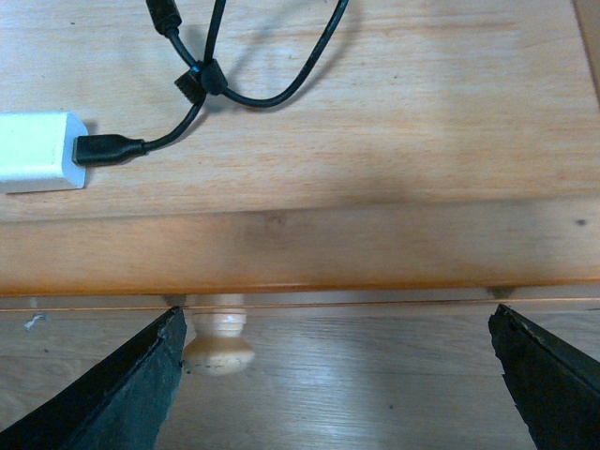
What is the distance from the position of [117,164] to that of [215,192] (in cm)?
5.3

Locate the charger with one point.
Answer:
[37,152]

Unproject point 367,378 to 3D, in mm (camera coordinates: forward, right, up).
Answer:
(429, 78, -172)

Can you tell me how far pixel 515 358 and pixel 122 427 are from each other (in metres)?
0.088

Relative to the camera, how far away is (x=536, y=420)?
0.272 ft

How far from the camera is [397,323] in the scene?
1.445 ft

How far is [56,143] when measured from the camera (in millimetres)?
160

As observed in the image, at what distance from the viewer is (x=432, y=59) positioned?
0.186 meters

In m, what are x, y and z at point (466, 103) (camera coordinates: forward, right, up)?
(0.178, 0.080, 0.061)

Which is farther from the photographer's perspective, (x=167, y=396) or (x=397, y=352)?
(x=397, y=352)

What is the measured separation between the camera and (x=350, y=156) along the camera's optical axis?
0.174m

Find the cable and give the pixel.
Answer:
(285, 96)

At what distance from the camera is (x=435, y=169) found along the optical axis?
0.554ft

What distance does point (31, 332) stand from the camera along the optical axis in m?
0.499

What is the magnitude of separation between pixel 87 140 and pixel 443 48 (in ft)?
0.589

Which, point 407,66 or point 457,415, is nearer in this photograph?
point 407,66

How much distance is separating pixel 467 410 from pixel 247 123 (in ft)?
1.305

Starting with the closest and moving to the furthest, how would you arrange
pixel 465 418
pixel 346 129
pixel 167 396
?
pixel 167 396 < pixel 346 129 < pixel 465 418

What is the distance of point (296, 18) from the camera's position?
0.663 feet
